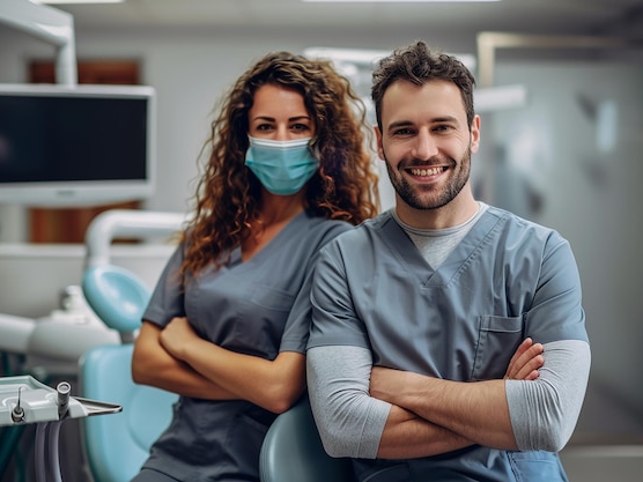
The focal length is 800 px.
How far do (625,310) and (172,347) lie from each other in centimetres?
296

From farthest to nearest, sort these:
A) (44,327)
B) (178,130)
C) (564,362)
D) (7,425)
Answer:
(178,130), (44,327), (564,362), (7,425)

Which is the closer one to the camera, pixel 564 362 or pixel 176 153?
pixel 564 362

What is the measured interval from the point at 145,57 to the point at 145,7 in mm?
683

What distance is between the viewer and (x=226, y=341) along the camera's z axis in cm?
140

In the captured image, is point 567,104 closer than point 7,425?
No

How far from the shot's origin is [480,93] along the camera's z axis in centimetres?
292

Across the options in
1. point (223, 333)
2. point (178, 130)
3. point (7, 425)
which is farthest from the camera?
point (178, 130)

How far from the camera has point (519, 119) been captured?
3.93m

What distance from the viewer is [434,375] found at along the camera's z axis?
1.23m

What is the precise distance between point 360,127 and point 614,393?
282 centimetres

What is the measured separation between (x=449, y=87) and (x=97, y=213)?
4.63m

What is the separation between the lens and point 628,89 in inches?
150

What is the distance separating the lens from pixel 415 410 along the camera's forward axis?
3.82 feet

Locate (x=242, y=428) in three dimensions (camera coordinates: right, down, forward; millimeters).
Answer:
(-140, 331, 1407)

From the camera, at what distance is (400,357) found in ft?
4.06

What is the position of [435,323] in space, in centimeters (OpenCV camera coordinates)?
(18, 13, 125)

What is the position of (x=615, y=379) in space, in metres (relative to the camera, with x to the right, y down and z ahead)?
(1.42, 0.67, 3.82)

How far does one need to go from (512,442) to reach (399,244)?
370 mm

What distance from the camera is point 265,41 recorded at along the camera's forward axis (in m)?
5.37

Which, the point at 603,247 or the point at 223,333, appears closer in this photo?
the point at 223,333

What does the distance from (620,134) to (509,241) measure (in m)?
2.83

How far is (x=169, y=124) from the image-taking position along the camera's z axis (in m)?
5.41
